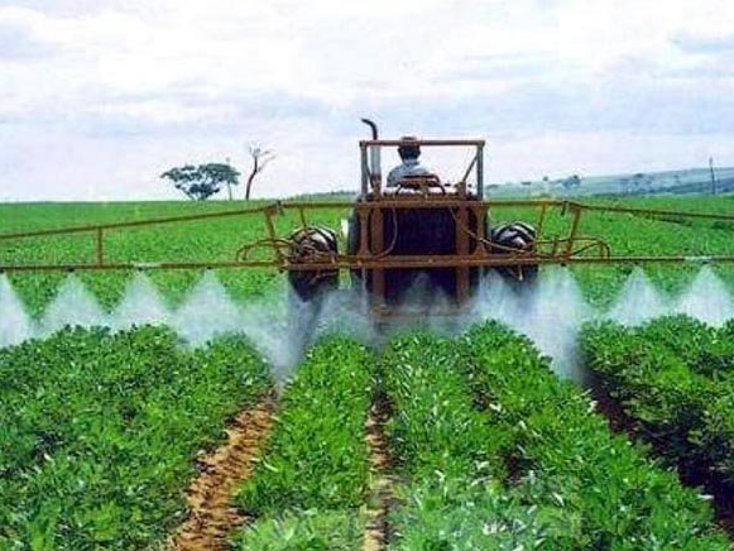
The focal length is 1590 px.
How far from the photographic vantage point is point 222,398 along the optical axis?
12.0 m

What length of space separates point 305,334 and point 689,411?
5930mm

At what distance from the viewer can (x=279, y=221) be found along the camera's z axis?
52.3 metres

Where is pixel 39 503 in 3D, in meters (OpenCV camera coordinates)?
(-1.45, 1.01, 7.10)

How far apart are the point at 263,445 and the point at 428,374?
1.54 meters

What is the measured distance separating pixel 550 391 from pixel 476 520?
418 cm

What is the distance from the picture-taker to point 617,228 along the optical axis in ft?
155

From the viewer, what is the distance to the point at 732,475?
9.37 metres

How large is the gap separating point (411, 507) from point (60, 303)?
36.3 feet

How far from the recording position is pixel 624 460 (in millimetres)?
7859

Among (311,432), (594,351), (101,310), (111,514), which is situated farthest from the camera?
(101,310)

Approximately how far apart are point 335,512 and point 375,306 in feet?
25.3

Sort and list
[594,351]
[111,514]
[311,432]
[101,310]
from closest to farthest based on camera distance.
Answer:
[111,514] → [311,432] → [594,351] → [101,310]

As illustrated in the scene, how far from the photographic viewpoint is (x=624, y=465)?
770cm

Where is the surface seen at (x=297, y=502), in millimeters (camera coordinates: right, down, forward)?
(-338, 1104, 7778)

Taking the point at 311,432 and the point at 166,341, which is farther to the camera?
the point at 166,341

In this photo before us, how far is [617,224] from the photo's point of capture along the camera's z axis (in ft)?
167

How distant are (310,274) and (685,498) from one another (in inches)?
339

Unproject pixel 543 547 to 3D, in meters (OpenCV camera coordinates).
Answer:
(0.73, 1.12, 6.55)

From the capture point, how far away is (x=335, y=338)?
14.8 meters

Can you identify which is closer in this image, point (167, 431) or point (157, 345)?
point (167, 431)

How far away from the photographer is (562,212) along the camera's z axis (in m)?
14.4

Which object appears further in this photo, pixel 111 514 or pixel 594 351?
pixel 594 351
